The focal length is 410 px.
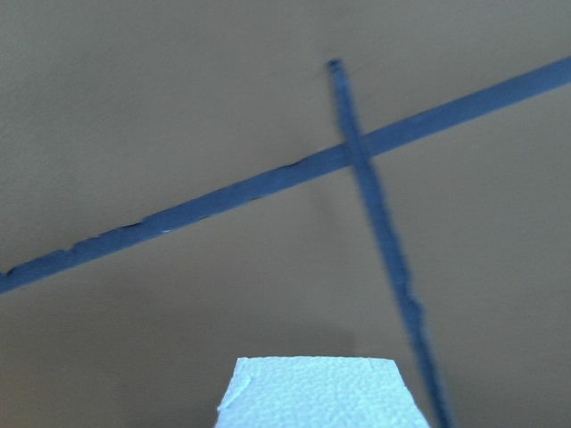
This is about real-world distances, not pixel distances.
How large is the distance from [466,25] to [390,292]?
5.02 inches

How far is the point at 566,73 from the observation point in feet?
0.611

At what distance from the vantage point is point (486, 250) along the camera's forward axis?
0.191m

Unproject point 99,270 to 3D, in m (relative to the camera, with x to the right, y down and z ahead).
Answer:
(-0.091, 0.026, 0.202)

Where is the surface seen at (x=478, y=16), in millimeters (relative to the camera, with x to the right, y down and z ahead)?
(88, -91, 189)

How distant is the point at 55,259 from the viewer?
0.204m

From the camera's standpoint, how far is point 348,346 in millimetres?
194

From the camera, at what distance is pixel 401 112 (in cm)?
19.2

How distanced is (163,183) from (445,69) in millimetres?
142

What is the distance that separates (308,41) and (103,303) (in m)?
0.160

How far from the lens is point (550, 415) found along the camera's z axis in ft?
0.614

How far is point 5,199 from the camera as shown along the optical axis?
0.205m

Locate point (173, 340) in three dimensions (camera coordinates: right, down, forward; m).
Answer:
(-0.054, 0.060, 0.200)

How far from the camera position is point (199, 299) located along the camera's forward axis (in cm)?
19.9

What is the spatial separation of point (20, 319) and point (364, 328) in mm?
169

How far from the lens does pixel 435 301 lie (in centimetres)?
19.2

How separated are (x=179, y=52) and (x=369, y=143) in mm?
100

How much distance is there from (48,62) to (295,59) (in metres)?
0.122
